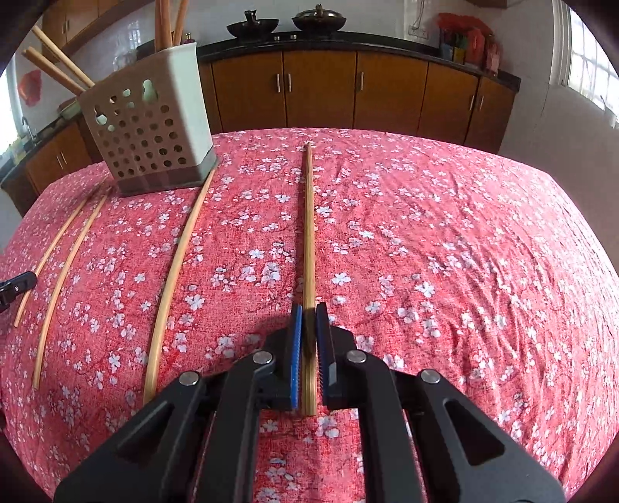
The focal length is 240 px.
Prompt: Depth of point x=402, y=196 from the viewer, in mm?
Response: 206

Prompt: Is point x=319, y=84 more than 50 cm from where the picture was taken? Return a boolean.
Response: True

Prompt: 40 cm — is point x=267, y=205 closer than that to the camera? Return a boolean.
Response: True

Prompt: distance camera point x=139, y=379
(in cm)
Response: 10.1

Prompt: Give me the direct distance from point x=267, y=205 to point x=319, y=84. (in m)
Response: 1.208

